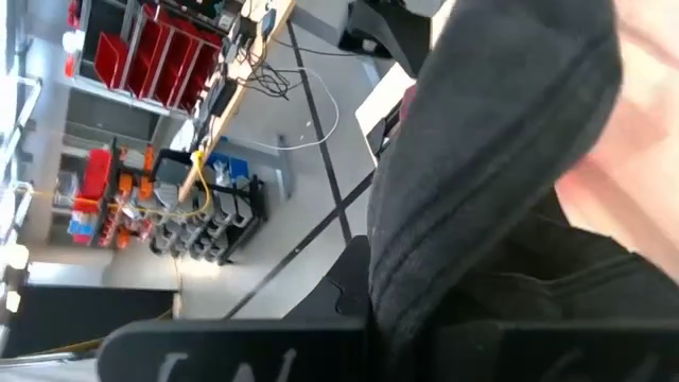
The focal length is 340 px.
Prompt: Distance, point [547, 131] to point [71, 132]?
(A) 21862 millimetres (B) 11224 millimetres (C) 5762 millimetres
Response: C

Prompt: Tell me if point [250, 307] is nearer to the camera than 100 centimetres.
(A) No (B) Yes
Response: A

